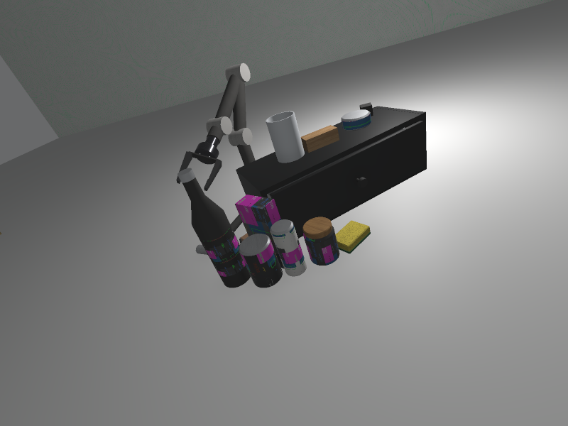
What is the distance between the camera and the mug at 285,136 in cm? 75.4 centimeters
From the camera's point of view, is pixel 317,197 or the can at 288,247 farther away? Pixel 317,197
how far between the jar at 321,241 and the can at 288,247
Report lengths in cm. 7.4 centimeters
